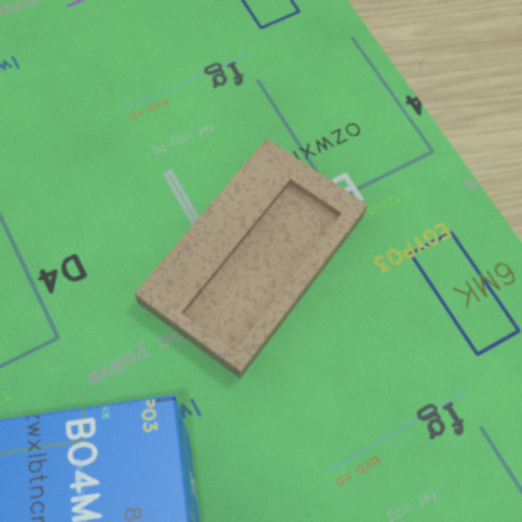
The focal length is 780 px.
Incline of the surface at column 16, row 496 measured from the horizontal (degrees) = 0
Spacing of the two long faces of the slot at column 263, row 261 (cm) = 3.0
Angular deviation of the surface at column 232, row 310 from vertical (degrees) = 90
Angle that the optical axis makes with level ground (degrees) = 69
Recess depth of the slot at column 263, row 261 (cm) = 0.6
